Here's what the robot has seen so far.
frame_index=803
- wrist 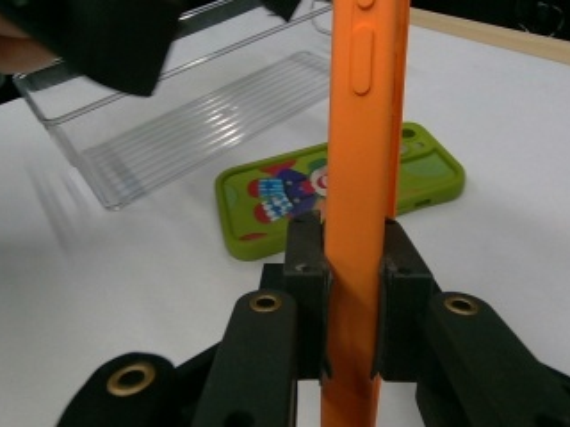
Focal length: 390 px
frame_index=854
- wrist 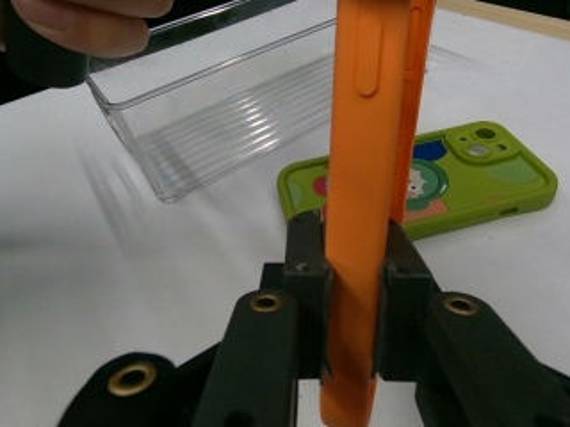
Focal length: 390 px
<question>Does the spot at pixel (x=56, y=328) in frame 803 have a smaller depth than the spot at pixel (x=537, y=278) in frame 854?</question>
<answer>no</answer>
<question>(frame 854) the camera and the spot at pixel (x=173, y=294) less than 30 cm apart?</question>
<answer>yes</answer>
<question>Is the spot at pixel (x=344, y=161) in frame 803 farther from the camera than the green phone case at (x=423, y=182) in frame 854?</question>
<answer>no</answer>
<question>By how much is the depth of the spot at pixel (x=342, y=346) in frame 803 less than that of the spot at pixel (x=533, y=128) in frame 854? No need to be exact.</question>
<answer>18 cm</answer>
